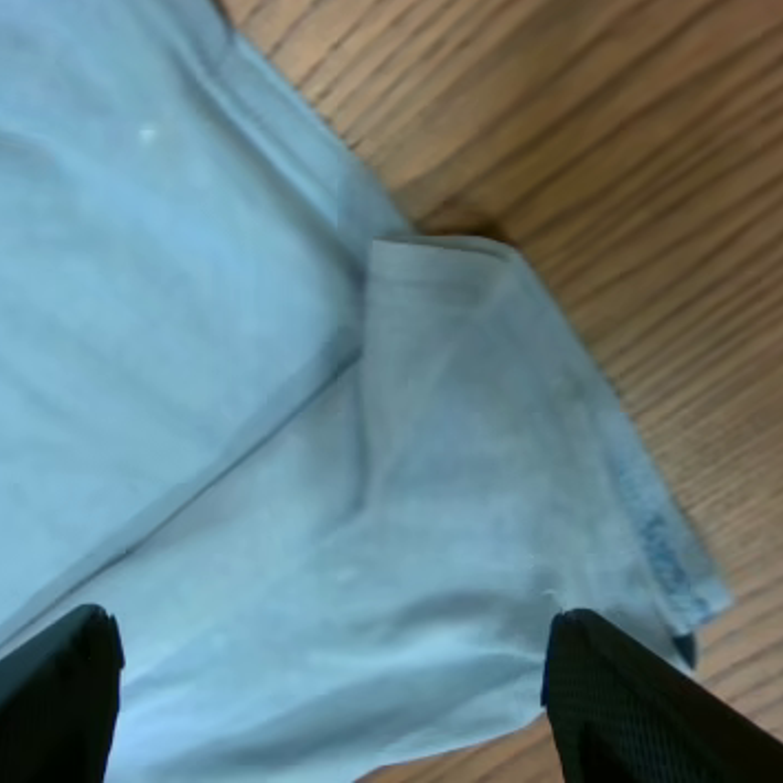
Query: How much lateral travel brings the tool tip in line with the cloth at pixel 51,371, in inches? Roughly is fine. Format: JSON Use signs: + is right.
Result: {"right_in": -3}
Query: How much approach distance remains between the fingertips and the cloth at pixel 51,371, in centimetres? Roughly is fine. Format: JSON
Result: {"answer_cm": 13}
